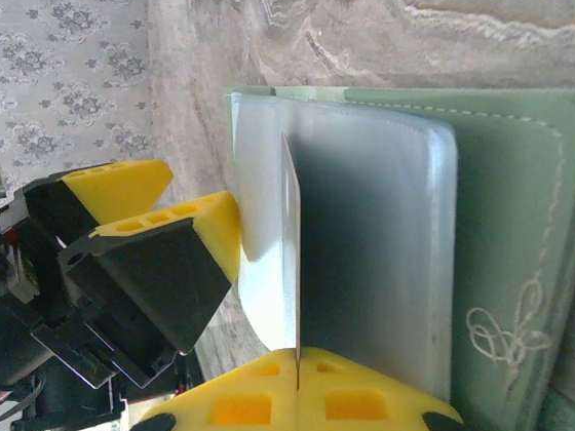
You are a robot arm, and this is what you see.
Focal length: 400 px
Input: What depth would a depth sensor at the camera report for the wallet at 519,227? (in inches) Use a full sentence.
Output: As far as I can tell, the wallet at 519,227 is 2.4 inches from the camera.
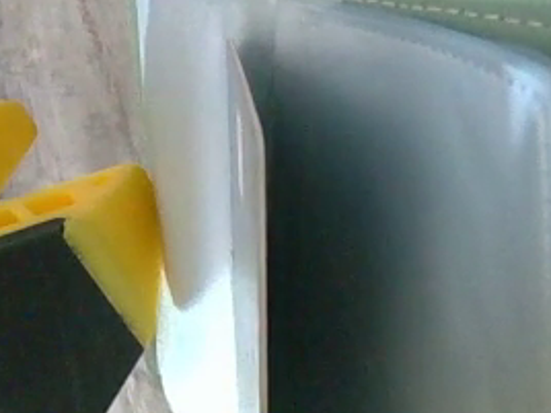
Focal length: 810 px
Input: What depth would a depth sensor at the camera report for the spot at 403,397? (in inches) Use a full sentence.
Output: As far as I can tell, the spot at 403,397 is 3.5 inches from the camera.
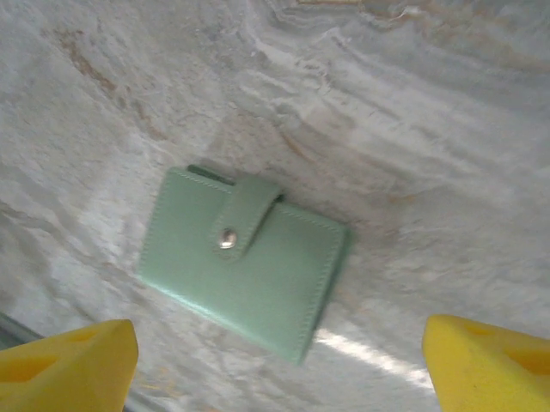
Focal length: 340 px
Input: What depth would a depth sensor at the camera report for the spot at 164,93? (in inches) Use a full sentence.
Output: As far as I can tell, the spot at 164,93 is 8.2 inches from the camera.
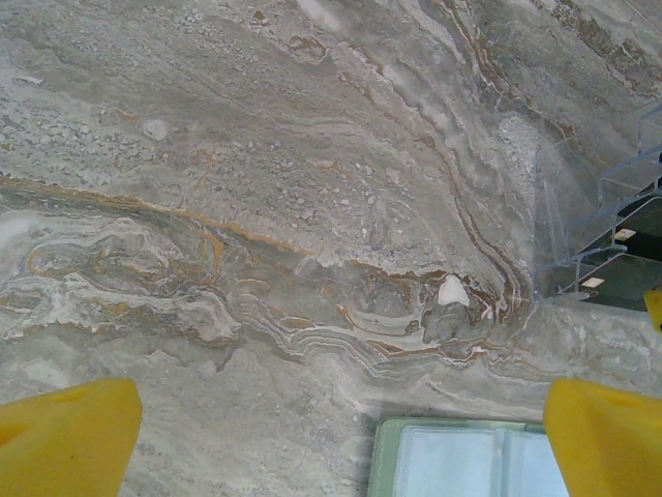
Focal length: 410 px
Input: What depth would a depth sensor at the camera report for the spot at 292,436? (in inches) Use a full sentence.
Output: As far as I can tell, the spot at 292,436 is 7.7 inches from the camera.
